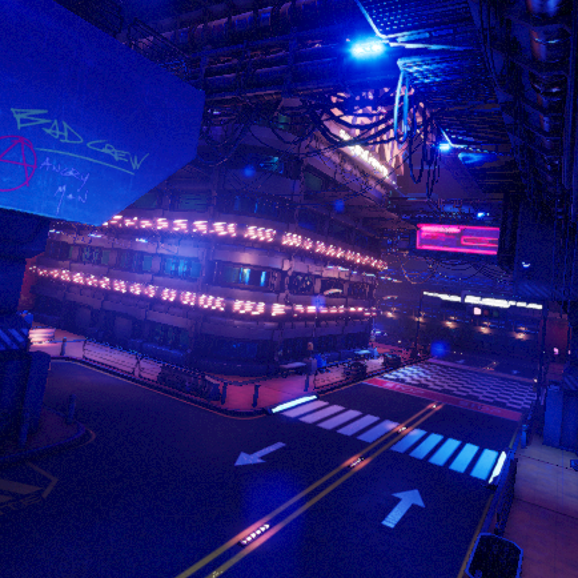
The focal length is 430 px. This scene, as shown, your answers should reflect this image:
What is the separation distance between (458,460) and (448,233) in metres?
29.2

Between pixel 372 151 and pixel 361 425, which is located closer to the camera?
pixel 361 425

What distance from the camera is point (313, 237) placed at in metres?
31.4

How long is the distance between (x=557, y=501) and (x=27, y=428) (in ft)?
59.1

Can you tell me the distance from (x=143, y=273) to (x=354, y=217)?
17379 mm

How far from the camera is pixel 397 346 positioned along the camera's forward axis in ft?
169

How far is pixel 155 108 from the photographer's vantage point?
15391mm

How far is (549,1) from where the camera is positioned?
575cm

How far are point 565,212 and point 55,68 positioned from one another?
18.2 meters

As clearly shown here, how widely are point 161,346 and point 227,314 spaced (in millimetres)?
5721

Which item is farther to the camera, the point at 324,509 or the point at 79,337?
the point at 79,337

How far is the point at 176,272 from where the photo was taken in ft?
101

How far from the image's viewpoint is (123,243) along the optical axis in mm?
32108

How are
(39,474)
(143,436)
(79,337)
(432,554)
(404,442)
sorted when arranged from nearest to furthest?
1. (432,554)
2. (39,474)
3. (143,436)
4. (404,442)
5. (79,337)

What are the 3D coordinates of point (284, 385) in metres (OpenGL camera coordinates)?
(-0.15, -5.73, -26.83)

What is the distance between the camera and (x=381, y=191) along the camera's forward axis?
4009 centimetres

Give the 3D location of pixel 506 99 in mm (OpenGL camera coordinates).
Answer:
(5930, 5177, -10619)

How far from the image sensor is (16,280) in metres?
15.8

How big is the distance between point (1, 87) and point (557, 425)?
1011 inches

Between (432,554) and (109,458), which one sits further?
(109,458)

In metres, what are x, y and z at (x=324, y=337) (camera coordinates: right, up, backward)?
(3.11, -3.90, -36.23)

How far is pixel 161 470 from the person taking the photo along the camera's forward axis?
48.9ft

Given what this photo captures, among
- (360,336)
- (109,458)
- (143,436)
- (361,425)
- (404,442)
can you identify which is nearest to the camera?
(109,458)
